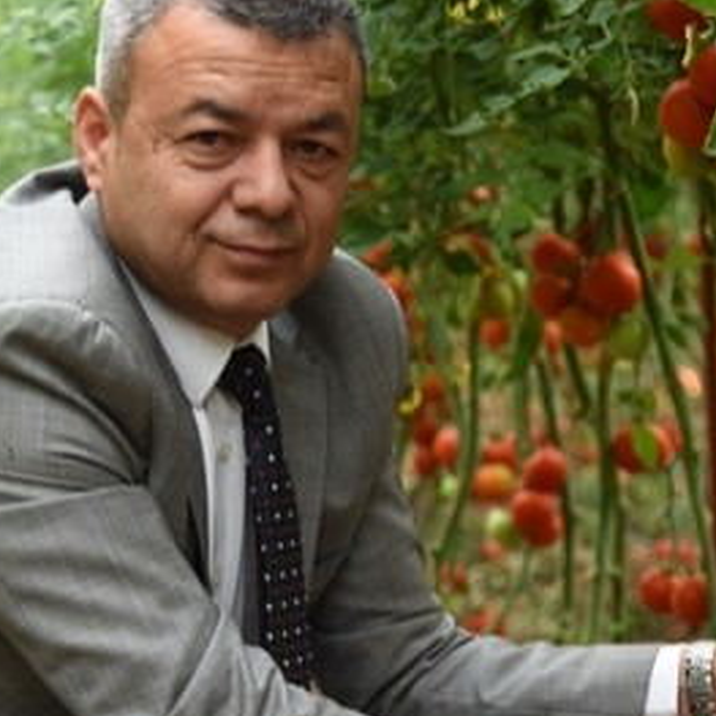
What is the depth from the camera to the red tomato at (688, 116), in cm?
189.0
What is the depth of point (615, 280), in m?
2.59
